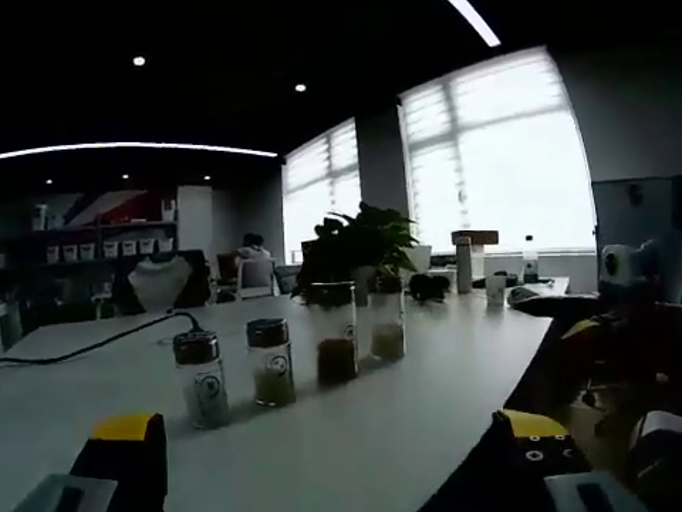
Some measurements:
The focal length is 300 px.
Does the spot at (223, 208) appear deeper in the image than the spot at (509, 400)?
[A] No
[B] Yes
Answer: B
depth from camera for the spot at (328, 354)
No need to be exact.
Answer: 1 foot
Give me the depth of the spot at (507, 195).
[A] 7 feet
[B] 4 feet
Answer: A
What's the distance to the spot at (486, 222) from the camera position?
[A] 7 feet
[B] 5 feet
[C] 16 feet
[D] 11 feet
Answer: A
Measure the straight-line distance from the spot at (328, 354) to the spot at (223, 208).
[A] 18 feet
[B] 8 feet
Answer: A
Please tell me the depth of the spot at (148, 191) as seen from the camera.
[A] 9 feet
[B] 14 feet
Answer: B
